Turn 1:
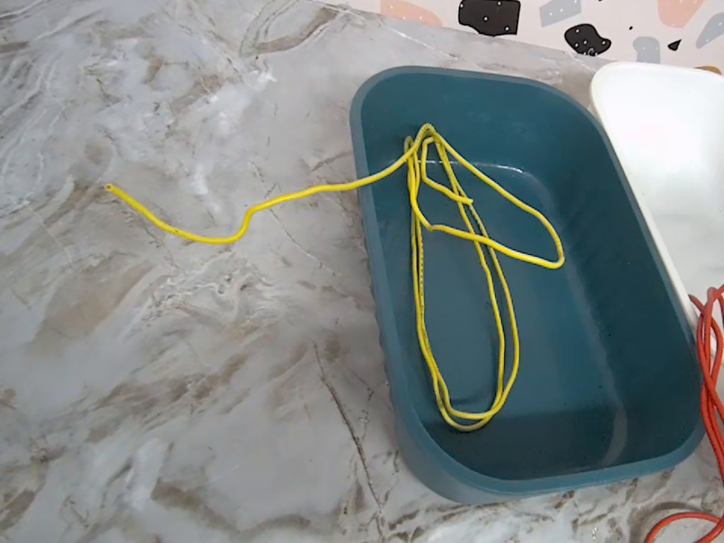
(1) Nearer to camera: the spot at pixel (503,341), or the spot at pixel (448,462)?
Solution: That's the spot at pixel (448,462).
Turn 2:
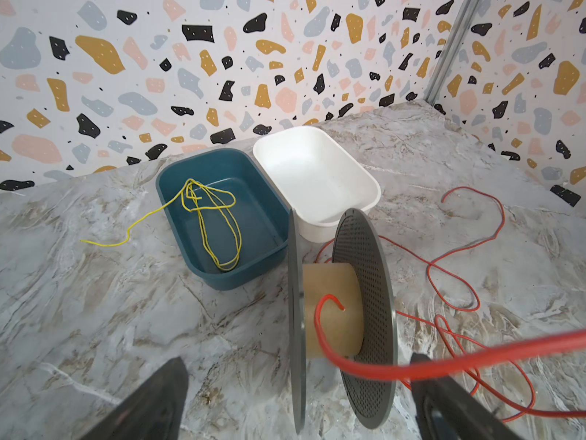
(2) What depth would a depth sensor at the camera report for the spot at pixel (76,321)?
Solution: 338 mm or so.
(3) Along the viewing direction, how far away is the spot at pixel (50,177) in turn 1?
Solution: Its depth is about 352 mm.
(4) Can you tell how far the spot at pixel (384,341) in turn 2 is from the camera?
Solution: It's 175 mm away.
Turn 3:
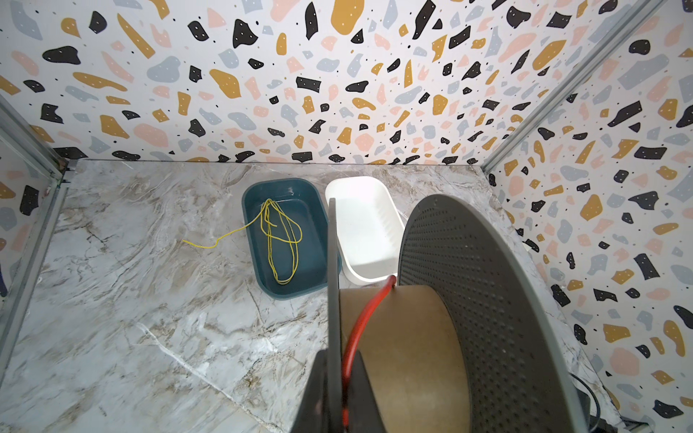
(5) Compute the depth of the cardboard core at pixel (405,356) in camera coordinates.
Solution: About 118 mm from the camera.
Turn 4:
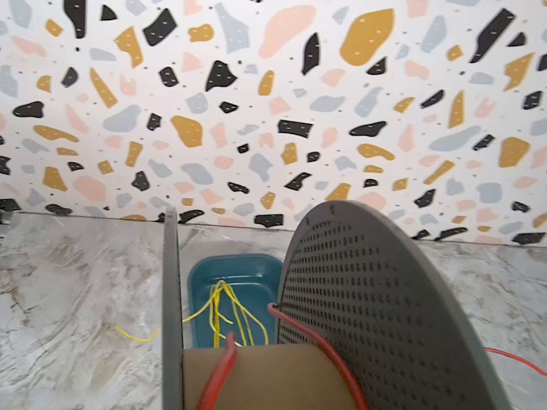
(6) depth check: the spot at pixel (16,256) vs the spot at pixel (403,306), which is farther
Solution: That's the spot at pixel (16,256).
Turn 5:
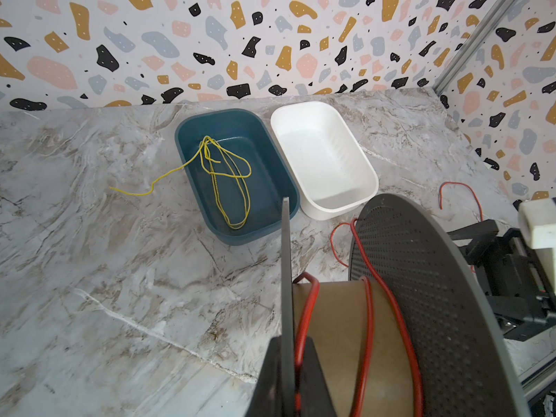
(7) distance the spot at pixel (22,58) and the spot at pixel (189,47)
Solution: Roughly 258 mm.
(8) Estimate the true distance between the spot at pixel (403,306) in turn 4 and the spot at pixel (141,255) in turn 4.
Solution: Straight line: 575 mm.
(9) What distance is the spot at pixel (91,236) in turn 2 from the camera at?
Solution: 421 mm.
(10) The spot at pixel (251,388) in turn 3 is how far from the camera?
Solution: I'd say 409 mm.
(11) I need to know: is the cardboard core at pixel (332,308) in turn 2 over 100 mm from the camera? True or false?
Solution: true
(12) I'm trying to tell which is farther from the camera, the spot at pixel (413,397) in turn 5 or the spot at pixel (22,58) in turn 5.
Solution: I'd go with the spot at pixel (22,58) in turn 5.
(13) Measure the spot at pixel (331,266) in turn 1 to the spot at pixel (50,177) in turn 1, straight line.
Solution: It's about 156 mm.
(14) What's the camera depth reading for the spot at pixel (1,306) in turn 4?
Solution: It's about 498 mm away.
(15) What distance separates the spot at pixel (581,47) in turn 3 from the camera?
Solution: Around 574 mm.
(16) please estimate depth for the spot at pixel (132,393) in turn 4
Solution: 474 mm or so.
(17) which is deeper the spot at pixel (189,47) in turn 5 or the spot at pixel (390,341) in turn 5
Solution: It would be the spot at pixel (189,47) in turn 5.
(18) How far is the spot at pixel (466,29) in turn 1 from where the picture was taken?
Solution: Estimated at 517 mm.
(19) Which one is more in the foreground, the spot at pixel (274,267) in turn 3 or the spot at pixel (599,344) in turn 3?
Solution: The spot at pixel (274,267) in turn 3 sits closer.
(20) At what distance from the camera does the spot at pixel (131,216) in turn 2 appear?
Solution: Looks like 451 mm.
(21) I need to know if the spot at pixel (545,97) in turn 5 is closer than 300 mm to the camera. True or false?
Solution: false
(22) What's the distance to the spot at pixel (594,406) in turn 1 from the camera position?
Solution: Looks like 306 mm.
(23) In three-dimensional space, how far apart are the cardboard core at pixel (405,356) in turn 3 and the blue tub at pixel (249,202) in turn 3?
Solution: 465 mm or so.
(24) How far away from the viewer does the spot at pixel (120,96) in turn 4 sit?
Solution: Somewhere near 515 mm.
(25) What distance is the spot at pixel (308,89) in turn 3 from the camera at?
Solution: 518 mm or so.
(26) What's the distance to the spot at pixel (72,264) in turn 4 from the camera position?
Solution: Estimated at 574 mm.
